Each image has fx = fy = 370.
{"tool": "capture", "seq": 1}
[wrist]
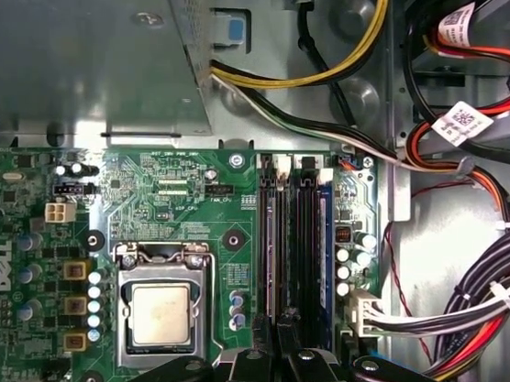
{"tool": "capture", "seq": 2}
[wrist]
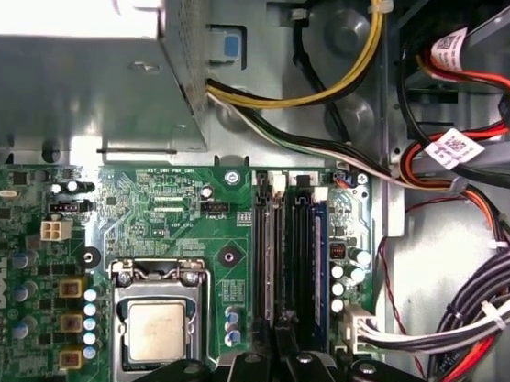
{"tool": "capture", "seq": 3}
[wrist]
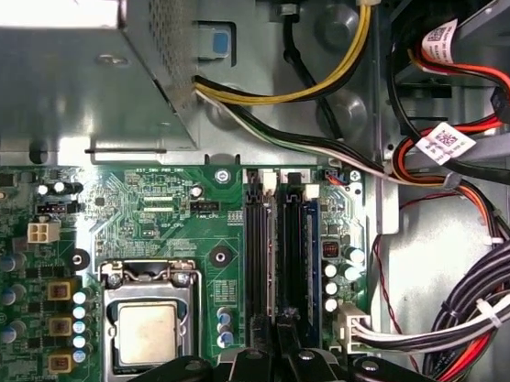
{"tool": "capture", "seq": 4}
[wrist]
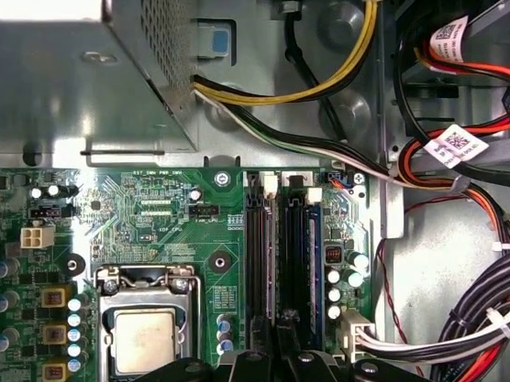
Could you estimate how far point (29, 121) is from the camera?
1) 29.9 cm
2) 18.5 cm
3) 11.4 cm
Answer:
3
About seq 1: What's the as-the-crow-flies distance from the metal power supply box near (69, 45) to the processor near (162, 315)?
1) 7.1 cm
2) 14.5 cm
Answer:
2
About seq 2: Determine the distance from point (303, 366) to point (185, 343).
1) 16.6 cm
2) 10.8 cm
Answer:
2
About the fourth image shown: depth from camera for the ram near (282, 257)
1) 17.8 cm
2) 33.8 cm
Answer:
1
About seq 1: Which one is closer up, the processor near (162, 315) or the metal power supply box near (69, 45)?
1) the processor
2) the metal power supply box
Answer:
2
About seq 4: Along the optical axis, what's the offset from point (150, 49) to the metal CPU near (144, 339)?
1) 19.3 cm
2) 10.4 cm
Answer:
2
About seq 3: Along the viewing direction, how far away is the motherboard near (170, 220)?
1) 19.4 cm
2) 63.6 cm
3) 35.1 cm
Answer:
1
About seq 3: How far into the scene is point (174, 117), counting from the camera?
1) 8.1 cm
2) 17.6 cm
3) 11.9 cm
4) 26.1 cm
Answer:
3
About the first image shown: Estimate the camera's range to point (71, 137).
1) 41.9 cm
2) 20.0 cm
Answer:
2
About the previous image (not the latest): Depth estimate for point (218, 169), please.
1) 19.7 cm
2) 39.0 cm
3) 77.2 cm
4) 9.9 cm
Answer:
1
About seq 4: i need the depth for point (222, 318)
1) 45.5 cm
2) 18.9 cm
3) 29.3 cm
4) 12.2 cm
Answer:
2
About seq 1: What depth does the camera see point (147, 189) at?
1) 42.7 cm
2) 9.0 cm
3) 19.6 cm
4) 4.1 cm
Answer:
3
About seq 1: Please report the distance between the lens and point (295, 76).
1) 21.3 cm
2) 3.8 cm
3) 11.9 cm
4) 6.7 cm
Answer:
1
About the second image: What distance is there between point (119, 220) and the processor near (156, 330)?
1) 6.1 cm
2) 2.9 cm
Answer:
1
